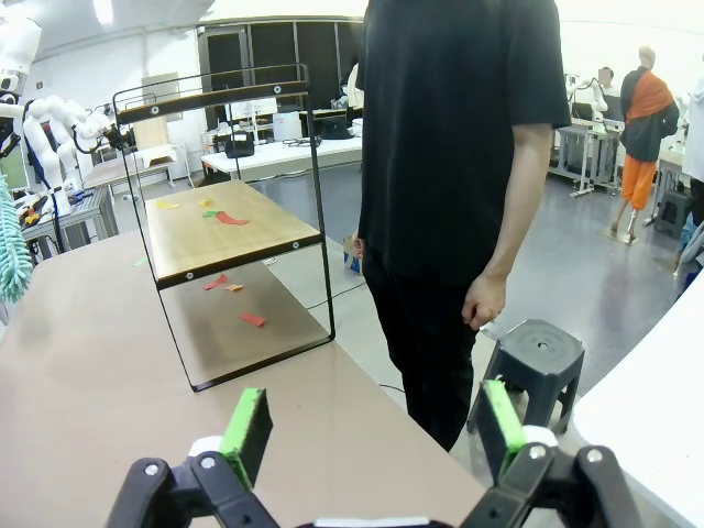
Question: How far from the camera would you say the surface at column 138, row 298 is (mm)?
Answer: 699 millimeters

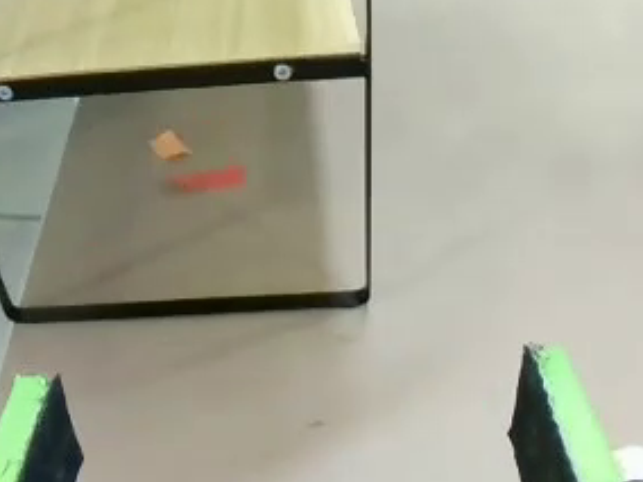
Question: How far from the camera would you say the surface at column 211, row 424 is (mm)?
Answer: 401 millimeters

